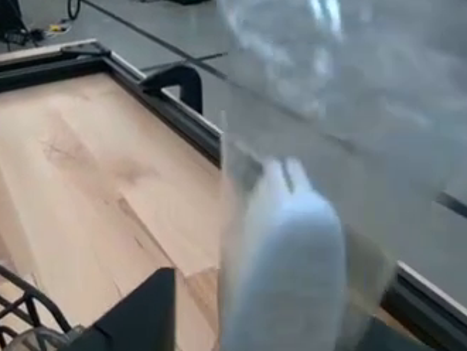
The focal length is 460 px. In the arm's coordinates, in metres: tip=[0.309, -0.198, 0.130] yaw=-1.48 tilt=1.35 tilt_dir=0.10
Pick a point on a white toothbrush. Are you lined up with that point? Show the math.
White toothbrush: at (287, 285)
Going straight down, the gripper lands: below the image
Gap right in the image ≈ 0.005 m
Gap up in the image ≈ -0.037 m, after correcting for the viewing angle (in raw pixels, the point is above the landing spot)
Image right, in the arm's axes = (cos(yaw), sin(yaw)) = (cos(-1.48), sin(-1.48)) = (0.091, -0.996)
Image up, in the arm's axes = (-sin(yaw), cos(yaw)) = (0.996, 0.091)
Move = gap right × image right + gap up × image up = 0.005 × (0.091, -0.996) + (-0.037) × (0.996, 0.091) = (-0.036, -0.008) m
Goal = tip + move = (0.309, -0.198) + (-0.036, -0.008) = (0.273, -0.206) m
Distance to move = √((-0.036)² + (-0.008)²) = 0.037 m
Lined up (within 0.02 m)? 0.037 ≥ 0.02, so no
